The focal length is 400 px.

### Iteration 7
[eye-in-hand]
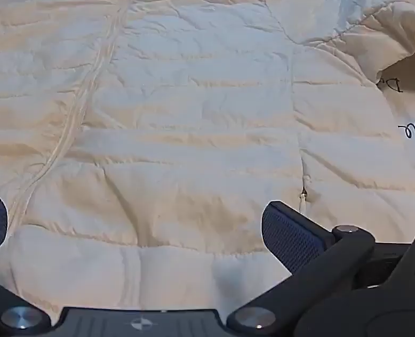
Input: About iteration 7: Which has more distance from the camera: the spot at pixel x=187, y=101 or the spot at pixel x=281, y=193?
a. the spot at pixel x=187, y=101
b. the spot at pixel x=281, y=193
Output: a

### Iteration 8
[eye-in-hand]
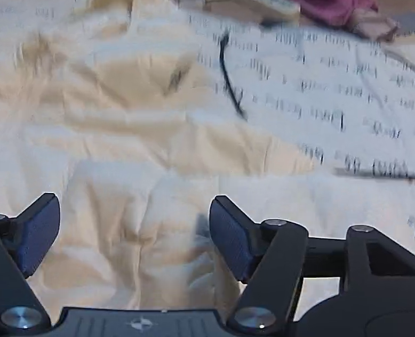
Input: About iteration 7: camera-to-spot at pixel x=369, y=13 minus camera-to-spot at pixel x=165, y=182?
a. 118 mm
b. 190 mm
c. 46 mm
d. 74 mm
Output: d
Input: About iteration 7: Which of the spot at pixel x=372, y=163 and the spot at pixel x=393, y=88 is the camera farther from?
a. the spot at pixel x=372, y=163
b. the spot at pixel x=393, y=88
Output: b
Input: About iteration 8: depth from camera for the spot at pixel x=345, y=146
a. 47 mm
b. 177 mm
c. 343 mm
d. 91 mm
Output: c
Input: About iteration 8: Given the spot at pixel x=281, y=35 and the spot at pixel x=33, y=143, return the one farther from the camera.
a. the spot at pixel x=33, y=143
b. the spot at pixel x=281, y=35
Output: b
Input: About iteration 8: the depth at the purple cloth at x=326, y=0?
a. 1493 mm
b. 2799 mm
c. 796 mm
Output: c
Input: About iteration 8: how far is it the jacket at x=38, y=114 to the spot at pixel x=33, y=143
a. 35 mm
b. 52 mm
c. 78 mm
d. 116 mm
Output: a
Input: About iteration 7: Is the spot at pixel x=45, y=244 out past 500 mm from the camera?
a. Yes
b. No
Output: b
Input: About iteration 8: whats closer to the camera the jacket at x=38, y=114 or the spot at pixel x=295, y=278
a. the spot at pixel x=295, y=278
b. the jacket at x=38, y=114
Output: a
